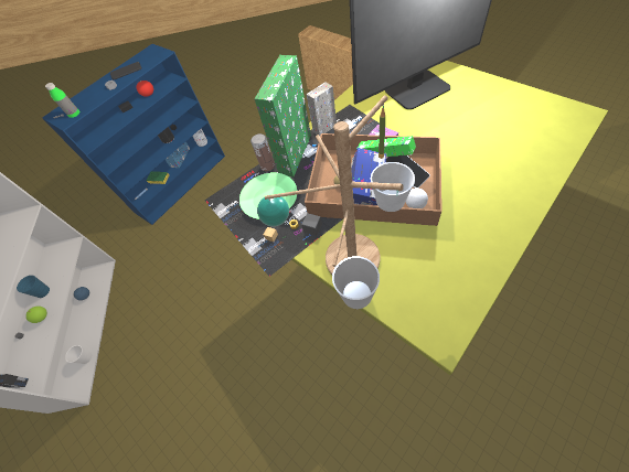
[request] What depth does the camera see the surface at 127,127 at? Report lengths in millimeters.
[reply] 1835 mm.
[request] What depth does the camera see the box at pixel 285,114 at? Report lengths in millimeters.
[reply] 1040 mm.
[request] What depth does the camera see the block at pixel 311,224 at? Report lengths in millimeters.
[reply] 1043 mm.
[request] What depth does the camera see the ball at pixel 273,211 at? Report lengths in millimeters.
[reply] 735 mm.
